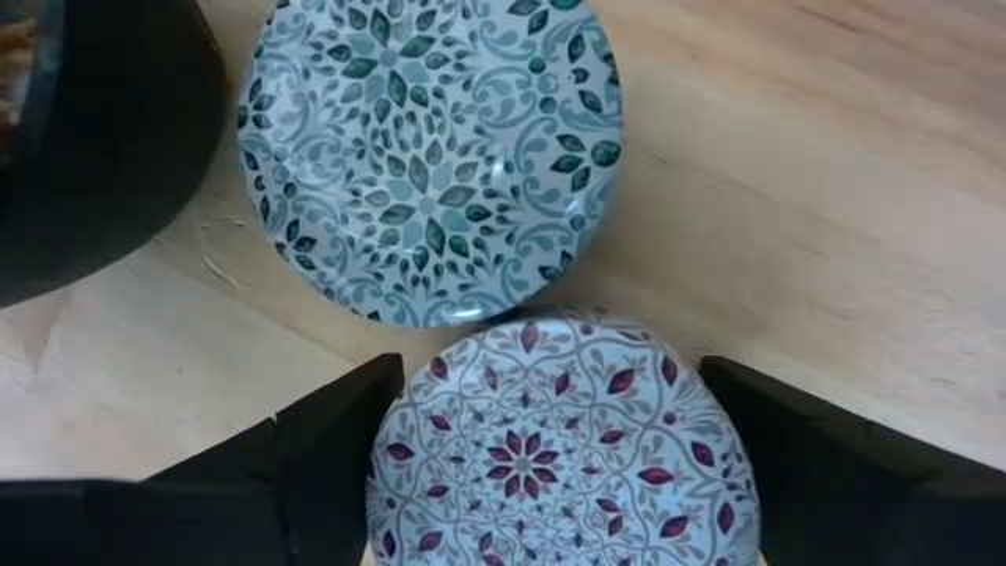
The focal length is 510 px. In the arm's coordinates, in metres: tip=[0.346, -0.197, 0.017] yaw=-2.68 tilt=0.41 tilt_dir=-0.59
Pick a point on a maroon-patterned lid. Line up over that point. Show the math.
Maroon-patterned lid: at (560, 448)
Going straight down, the gripper lands at: (554, 377)
Error right in the image ~ 0.005 m
Error up in the image ~ -0.005 m
Image right, in the arm's axes = (cos(yaw), sin(yaw)) = (cos(-2.68), sin(-2.68)) = (-0.895, -0.445)
Image up, in the arm's axes = (-sin(yaw), cos(yaw)) = (0.445, -0.895)
Move = error right * image right + error up * image up = 0.005 * (-0.895, -0.445) + (-0.005) * (0.445, -0.895) = (-0.007, 0.002) m
Goal = tip + move = (0.346, -0.197) + (-0.007, 0.002) = (0.339, -0.195) m
Length of the move = sqrt((-0.007)**2 + 0.002**2) = 0.007 m
Lined up before the move (within 0.02 m)? 0.007 < 0.02, so yes
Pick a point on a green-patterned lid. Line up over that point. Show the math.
Green-patterned lid: at (433, 150)
Going straight down, the gripper lands at: (554, 377)
Error right in the image ~ -0.013 m
Error up in the image ~ 0.040 m
Image right, in the arm's axes = (cos(yaw), sin(yaw)) = (cos(-2.68), sin(-2.68)) = (-0.895, -0.445)
Image up, in the arm's axes = (-sin(yaw), cos(yaw)) = (0.445, -0.895)
Move = error right * image right + error up * image up = -0.013 * (-0.895, -0.445) + 0.040 * (0.445, -0.895) = (0.029, -0.030) m
Goal = tip + move = (0.346, -0.197) + (0.029, -0.030) = (0.375, -0.227) m
Length of the move = sqrt(0.029**2 + (-0.030)**2) = 0.042 m
Lined up before the move (within 0.02 m)? 0.042 >= 0.02, so no
